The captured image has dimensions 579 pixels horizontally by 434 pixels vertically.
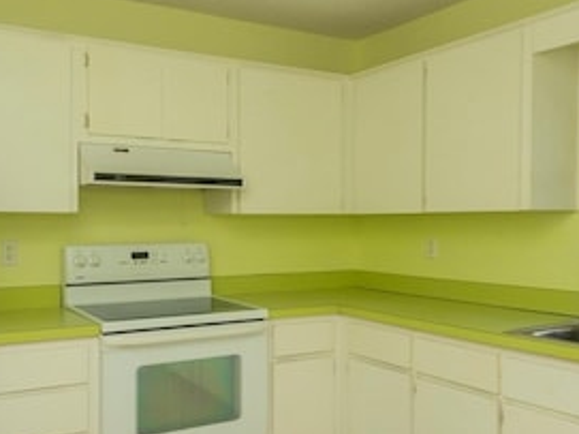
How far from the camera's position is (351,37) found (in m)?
3.93

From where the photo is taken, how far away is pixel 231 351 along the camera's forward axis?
273 cm

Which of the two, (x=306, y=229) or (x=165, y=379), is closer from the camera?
(x=165, y=379)

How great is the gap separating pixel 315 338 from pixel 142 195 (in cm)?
115

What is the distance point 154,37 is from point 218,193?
0.90 metres

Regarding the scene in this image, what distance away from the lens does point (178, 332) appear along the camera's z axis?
8.40ft

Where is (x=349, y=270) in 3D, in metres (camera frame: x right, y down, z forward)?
(0.37, 0.35, 3.97)

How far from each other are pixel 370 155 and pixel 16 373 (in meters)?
2.12

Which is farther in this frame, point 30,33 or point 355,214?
point 355,214

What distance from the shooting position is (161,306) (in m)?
2.89

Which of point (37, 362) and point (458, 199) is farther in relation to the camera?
point (458, 199)

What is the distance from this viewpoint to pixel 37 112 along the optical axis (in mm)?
2581

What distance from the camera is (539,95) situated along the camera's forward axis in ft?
8.87

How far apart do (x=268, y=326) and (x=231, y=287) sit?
614 millimetres

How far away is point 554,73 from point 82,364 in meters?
2.33

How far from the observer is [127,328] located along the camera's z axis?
2.43 meters

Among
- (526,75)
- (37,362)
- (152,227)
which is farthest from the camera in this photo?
(152,227)

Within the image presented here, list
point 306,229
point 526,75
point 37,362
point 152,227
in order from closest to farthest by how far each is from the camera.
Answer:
point 37,362
point 526,75
point 152,227
point 306,229

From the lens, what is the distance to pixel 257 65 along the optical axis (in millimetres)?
3215

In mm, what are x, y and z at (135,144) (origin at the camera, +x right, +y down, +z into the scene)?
(-734, -341, 2830)

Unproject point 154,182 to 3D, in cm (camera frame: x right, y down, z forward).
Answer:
(-63, -16, 279)

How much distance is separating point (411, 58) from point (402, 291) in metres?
1.32

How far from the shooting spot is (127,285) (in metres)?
3.01
